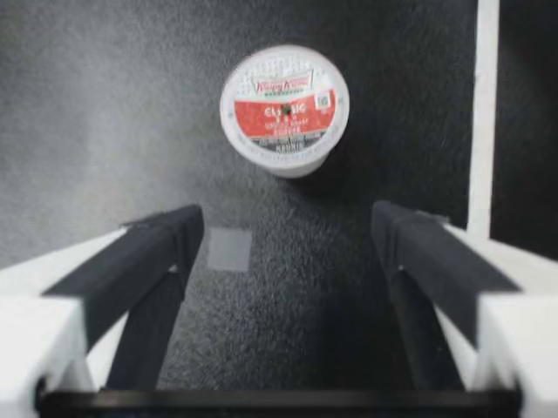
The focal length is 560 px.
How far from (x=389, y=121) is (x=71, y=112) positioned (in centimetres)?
14.8

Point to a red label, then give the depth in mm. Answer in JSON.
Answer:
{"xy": [282, 110], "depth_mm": 236}

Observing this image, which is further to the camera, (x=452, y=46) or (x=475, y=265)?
(x=452, y=46)

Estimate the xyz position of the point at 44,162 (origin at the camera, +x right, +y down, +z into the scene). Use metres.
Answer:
(-0.109, -0.026, 0.260)

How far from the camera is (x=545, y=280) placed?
7.3cm

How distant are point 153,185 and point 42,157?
56 millimetres

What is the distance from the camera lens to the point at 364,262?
0.779 feet

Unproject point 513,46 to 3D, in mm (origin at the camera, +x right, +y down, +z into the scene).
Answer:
(107, -77, 250)

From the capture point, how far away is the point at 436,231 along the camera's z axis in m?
0.097

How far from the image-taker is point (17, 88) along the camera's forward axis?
26.8 centimetres

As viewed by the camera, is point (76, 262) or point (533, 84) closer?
point (76, 262)

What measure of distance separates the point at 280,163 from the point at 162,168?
0.198ft

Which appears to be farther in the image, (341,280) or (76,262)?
(341,280)

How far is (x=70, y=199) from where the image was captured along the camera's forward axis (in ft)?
0.837

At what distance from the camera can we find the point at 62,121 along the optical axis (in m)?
0.262

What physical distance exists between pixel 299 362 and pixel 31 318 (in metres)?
0.179

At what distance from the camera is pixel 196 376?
9.30 inches

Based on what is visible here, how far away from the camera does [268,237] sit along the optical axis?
0.800ft
